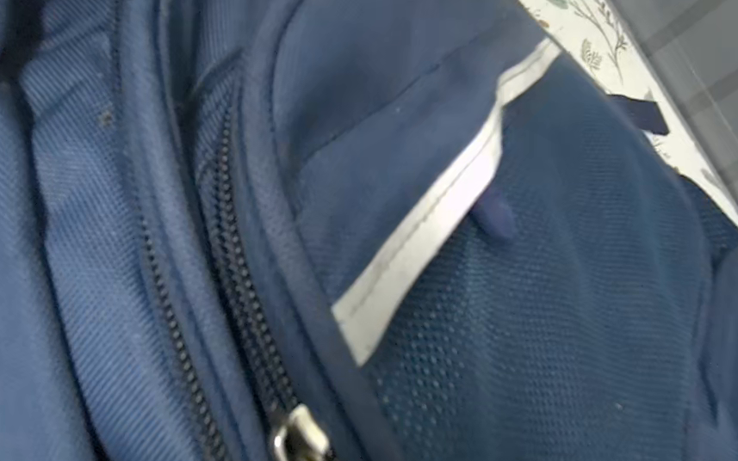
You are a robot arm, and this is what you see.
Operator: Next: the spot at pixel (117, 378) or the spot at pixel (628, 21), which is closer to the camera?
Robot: the spot at pixel (117, 378)
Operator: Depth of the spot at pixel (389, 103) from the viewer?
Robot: 15.4 cm
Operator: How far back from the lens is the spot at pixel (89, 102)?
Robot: 12.1 cm
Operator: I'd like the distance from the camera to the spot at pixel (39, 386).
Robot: 9.9 cm
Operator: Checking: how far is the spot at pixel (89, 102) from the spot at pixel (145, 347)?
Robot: 5.5 cm
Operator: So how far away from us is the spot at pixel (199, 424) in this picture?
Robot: 9.6 cm
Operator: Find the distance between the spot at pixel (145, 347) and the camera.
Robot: 10.0 cm
